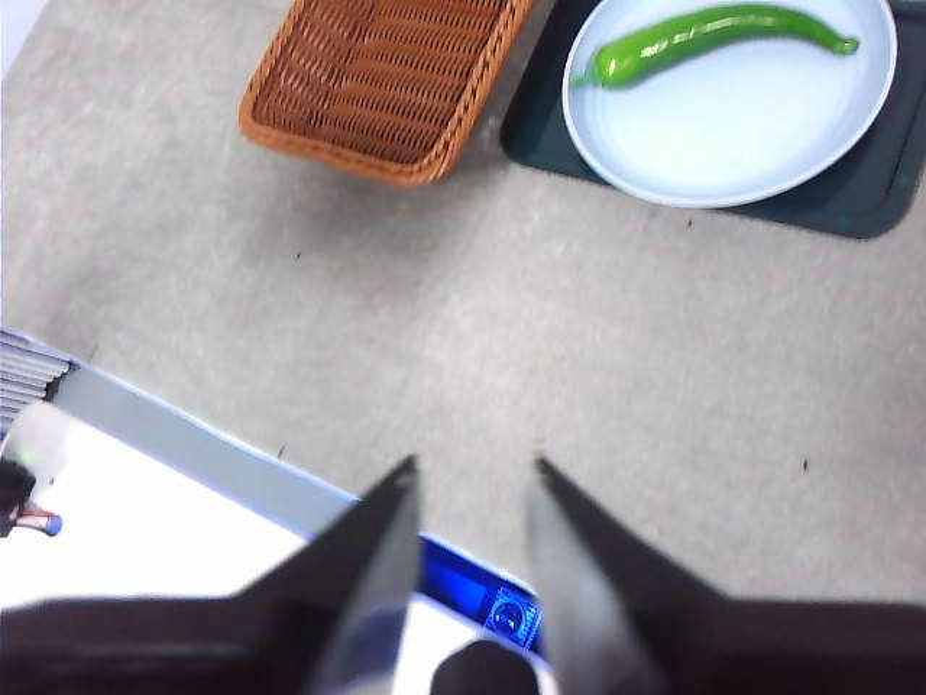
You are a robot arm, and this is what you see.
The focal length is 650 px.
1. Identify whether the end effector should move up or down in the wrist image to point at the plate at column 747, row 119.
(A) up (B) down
A
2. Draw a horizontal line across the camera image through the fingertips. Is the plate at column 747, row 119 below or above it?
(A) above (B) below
A
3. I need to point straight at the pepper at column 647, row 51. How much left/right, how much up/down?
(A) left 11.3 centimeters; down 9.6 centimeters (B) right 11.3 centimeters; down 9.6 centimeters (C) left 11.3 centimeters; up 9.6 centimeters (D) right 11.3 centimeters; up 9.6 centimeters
D
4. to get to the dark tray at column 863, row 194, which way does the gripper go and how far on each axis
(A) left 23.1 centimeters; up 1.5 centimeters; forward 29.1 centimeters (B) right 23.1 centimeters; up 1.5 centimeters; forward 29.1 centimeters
B
